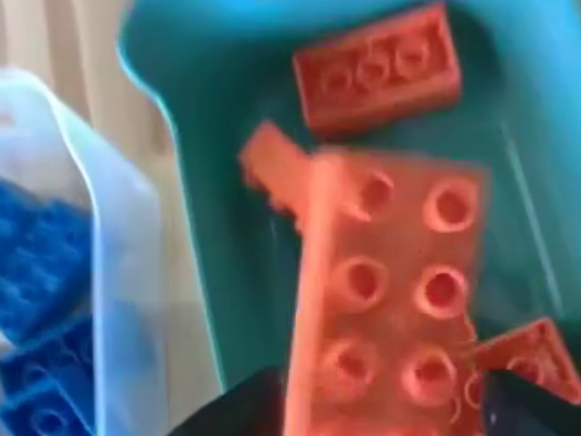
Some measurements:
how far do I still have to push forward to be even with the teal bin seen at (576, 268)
About 4.6 inches
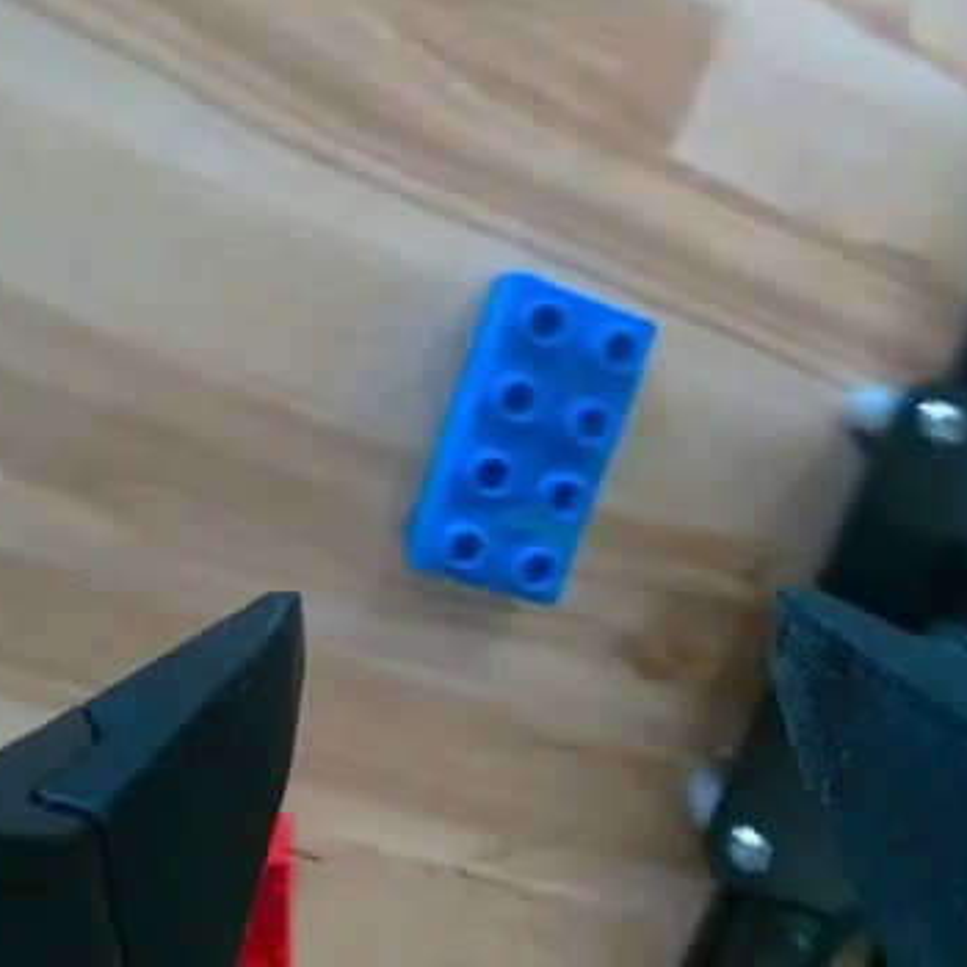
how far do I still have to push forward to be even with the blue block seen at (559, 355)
About 3.4 inches
